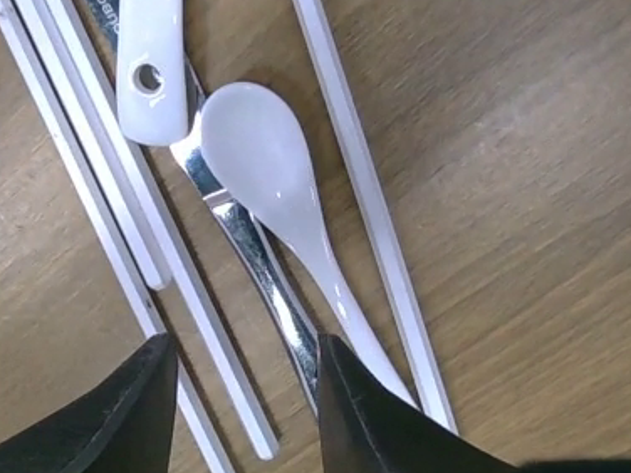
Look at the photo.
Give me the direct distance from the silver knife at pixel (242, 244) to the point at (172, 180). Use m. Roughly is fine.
The real-world distance between the silver knife at pixel (242, 244) and the point at (172, 180) is approximately 0.03 m.

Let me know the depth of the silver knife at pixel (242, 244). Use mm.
The estimated depth of the silver knife at pixel (242, 244) from the camera is 185 mm.

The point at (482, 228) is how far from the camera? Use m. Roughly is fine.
The range from the camera to the point at (482, 228) is 0.18 m.

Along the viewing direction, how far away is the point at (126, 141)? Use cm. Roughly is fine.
The depth of the point at (126, 141) is 17 cm.

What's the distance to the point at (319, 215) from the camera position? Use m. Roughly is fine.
The depth of the point at (319, 215) is 0.18 m.

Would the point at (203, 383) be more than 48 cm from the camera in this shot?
No.

